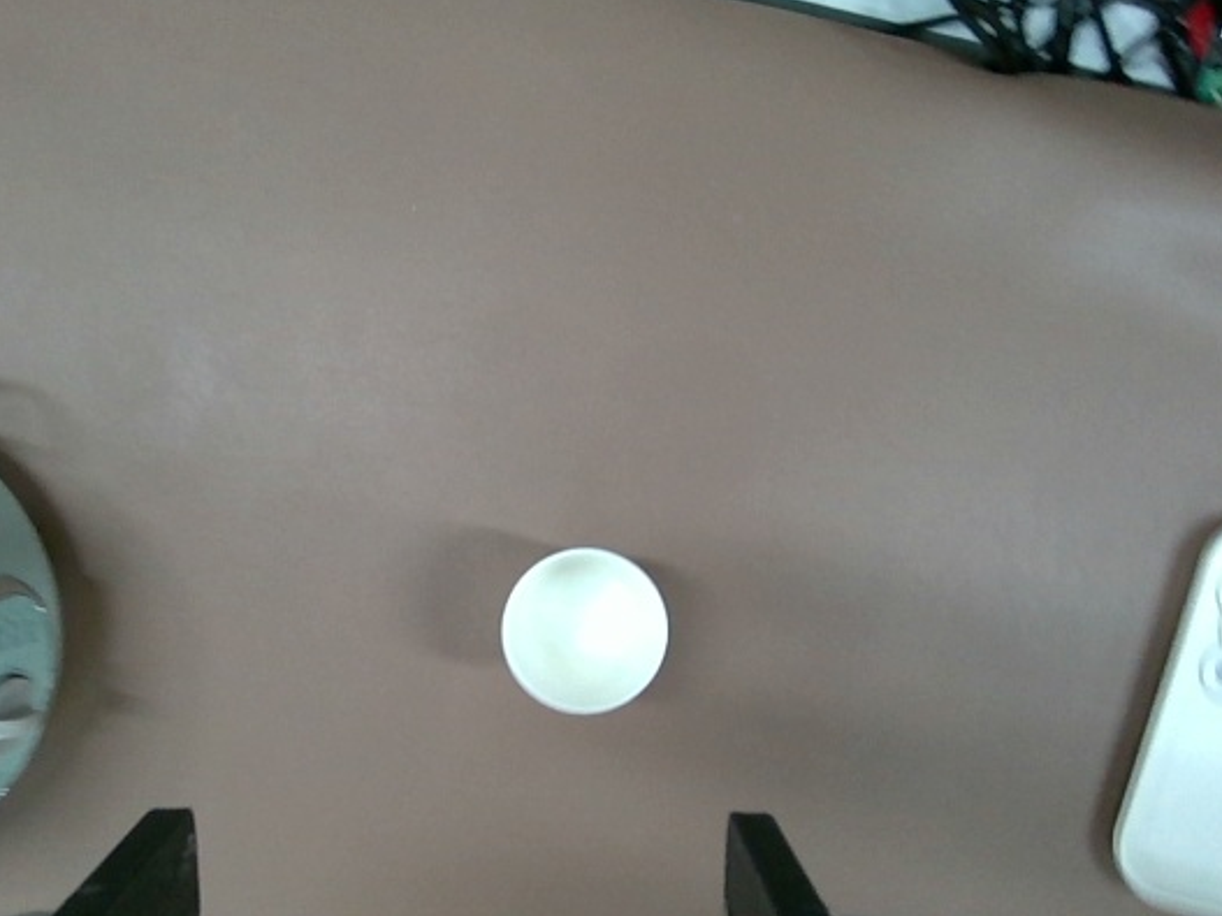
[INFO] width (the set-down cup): 3.1 inches.
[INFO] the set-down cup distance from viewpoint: 17.4 inches.
